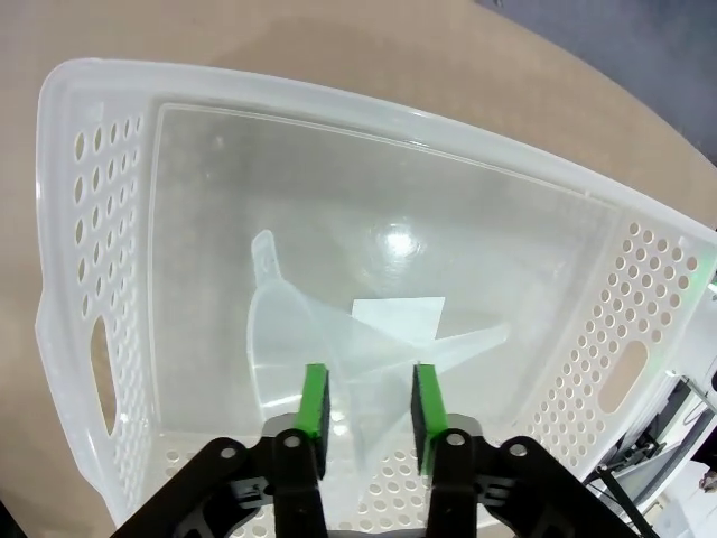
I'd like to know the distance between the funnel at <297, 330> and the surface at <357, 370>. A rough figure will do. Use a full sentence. Measured point to point, the funnel at <297, 330> and the surface at <357, 370> are 45 millimetres apart.
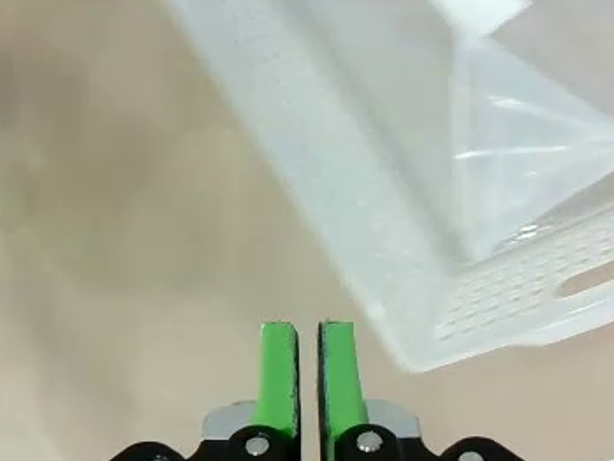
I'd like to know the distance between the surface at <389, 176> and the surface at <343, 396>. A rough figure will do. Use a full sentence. Measured point to point, the surface at <389, 176> and the surface at <343, 396> are 231 millimetres apart.
